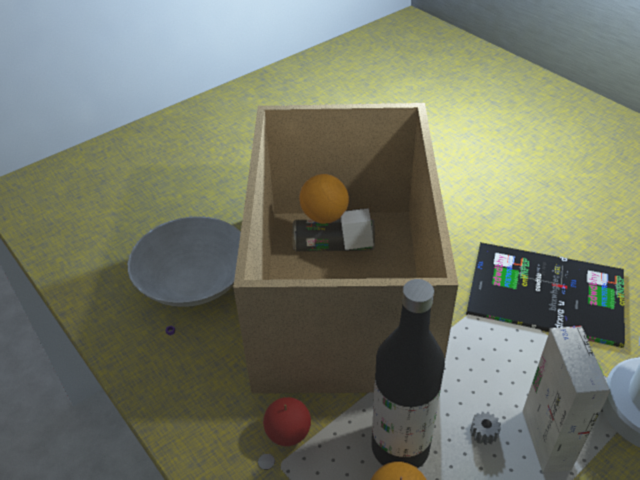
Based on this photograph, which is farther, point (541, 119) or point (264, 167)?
point (541, 119)

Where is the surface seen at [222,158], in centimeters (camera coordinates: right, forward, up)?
(-19.1, 132.8, 16.0)

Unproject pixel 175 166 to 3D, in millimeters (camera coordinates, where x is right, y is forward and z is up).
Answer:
(-281, 1314, 143)

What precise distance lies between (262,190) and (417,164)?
248mm

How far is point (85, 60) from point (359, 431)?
0.870 metres

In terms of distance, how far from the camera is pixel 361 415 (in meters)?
0.909

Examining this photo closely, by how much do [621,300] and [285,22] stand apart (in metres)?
0.951

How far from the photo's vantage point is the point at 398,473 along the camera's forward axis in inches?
30.60

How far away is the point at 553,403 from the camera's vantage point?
0.790 metres

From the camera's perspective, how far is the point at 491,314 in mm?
1019

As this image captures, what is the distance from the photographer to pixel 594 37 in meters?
1.405

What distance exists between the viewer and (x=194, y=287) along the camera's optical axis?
42.52 inches

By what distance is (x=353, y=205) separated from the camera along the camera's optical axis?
46.66 inches

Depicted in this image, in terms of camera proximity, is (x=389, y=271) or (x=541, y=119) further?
(x=541, y=119)

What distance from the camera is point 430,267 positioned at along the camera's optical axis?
0.928 m

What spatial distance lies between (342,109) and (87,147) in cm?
59.6

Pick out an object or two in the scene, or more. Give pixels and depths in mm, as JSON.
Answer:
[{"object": "bottle", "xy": [407, 382], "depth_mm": 718}, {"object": "gear", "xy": [482, 425], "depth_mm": 887}]

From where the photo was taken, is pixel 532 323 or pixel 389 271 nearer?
pixel 532 323
